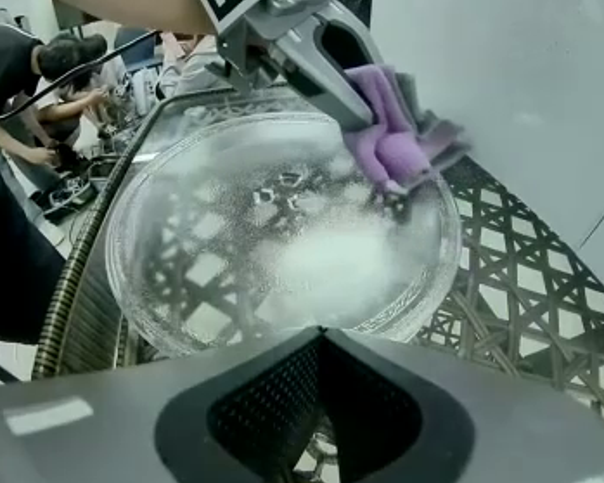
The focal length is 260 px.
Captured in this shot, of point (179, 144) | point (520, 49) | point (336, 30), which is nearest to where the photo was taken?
point (520, 49)

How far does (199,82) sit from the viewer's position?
888mm

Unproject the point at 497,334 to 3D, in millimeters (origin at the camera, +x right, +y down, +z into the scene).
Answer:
(112, 58, 127)

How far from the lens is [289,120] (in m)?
0.259

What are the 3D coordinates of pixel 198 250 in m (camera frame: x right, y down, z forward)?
(-0.072, 0.007, 0.178)

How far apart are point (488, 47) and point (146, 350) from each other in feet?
1.022

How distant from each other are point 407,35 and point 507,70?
14.3 cm

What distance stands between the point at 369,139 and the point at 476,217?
11.2cm

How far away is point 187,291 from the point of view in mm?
158

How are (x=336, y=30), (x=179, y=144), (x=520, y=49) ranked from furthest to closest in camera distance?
(x=179, y=144) > (x=336, y=30) > (x=520, y=49)

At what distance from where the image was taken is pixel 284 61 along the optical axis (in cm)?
16.3

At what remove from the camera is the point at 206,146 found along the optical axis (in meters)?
0.238

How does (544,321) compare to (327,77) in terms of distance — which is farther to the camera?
(327,77)

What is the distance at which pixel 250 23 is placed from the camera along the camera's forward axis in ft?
0.446

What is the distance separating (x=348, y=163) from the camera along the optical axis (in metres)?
0.231

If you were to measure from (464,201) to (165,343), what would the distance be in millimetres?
243

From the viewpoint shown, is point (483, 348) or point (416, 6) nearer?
point (483, 348)

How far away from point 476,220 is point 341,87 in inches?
6.03

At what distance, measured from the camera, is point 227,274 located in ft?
0.543

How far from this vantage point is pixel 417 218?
184mm

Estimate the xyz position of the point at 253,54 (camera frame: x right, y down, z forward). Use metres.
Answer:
(-0.044, -0.155, 0.185)

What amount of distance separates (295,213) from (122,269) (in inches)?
4.96
